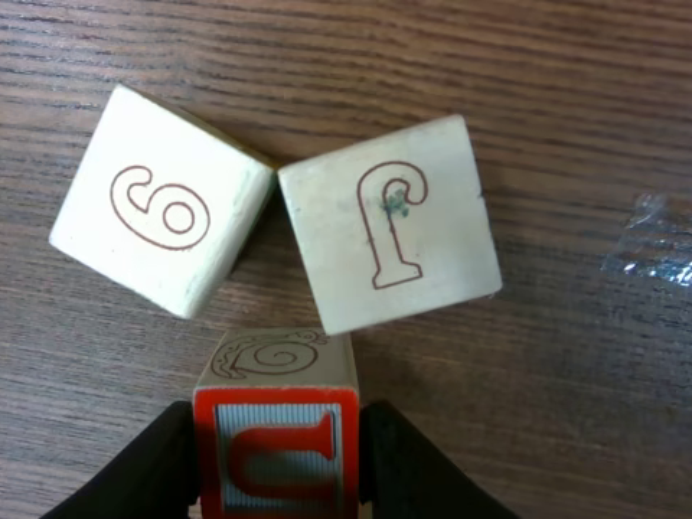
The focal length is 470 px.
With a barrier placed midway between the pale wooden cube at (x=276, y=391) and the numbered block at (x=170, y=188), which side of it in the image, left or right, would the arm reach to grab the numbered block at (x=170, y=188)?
Left.
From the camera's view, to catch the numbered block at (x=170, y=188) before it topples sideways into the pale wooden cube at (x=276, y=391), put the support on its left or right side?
Right.
